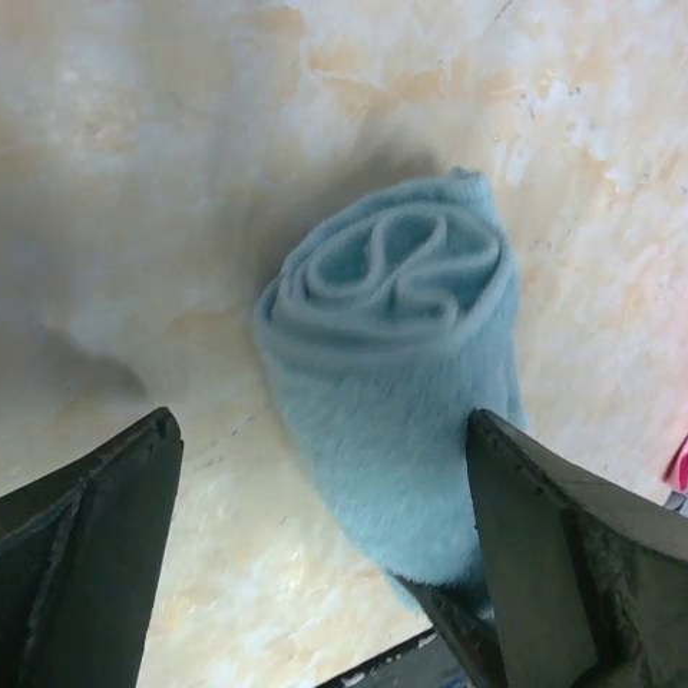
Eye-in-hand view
Sideways adjustment for the light blue towel at column 392, row 359? Roughly is fine.
Right 16 mm.
Depth estimate for the light blue towel at column 392, row 359, please. Roughly is fine.
144 mm.
